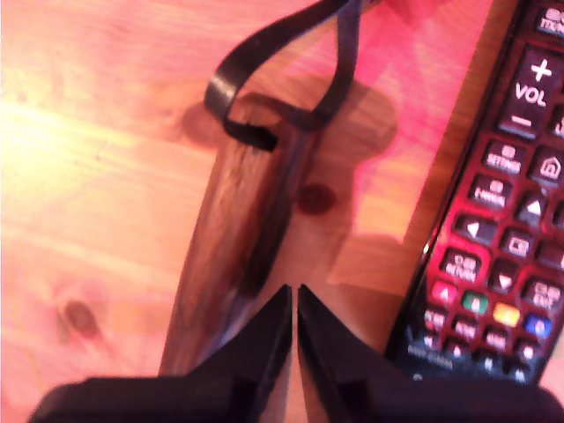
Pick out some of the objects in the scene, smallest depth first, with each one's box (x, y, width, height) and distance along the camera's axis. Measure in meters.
1. black remote control: [386, 1, 178, 382]; 0.118 m
2. wooden handle with strap: [160, 0, 201, 375]; 0.121 m

